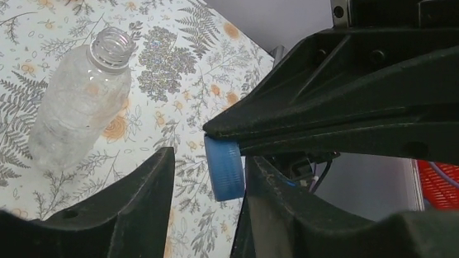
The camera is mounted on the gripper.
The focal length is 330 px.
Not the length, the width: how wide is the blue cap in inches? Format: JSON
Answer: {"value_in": 0.5}
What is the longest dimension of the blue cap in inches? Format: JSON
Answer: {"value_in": 1.0}
